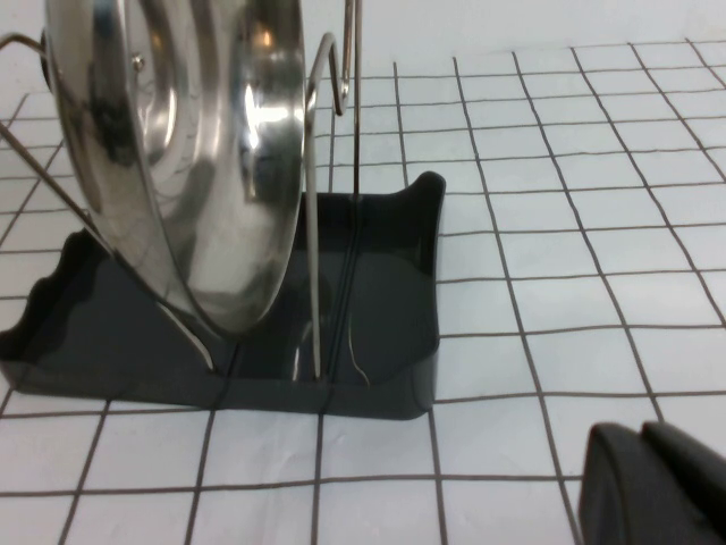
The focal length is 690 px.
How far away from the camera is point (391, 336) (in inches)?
14.85

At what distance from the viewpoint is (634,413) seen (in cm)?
34.3

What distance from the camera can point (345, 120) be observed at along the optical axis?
1.768 ft

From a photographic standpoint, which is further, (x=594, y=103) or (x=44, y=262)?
(x=594, y=103)

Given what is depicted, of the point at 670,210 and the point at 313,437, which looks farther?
the point at 670,210

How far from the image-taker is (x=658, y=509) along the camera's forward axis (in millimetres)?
87

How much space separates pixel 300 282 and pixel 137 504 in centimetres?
15.4

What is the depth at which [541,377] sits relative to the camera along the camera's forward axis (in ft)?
1.179

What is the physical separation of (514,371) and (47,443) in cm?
23.4

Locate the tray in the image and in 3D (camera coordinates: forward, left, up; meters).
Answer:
(386, 284), at (0.406, -0.015, 0.002)

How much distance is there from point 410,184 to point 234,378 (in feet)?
0.584

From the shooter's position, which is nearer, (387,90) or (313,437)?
(313,437)

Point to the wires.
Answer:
[355, 172]

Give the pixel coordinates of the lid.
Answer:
(193, 148)

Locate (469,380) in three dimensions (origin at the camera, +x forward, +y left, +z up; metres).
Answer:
(0.357, -0.056, -0.049)

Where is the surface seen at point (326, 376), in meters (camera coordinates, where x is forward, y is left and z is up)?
(0.357, 0.018, -0.046)

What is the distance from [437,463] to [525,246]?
168 mm

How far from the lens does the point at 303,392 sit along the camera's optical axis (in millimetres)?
334

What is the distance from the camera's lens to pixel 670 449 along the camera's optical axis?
10.3cm

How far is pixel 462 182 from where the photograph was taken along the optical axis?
19.00 inches
